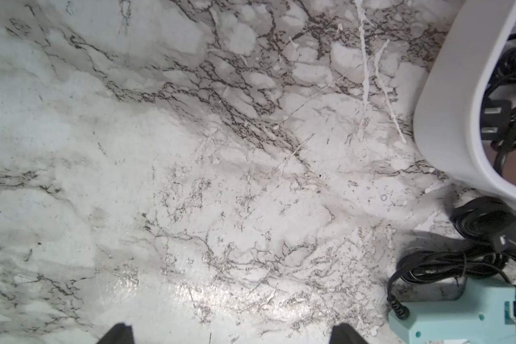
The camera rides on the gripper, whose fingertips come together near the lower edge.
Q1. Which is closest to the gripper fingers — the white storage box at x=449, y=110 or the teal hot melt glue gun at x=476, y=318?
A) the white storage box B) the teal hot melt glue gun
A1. A

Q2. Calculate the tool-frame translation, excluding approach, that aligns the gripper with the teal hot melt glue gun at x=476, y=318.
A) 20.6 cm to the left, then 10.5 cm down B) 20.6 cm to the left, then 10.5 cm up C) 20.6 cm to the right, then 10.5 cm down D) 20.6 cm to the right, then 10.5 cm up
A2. C

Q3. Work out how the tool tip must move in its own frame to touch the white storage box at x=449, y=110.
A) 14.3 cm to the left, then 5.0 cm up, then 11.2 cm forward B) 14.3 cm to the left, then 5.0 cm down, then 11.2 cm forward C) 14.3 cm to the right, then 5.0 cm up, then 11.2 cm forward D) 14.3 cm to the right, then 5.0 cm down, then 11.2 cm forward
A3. C

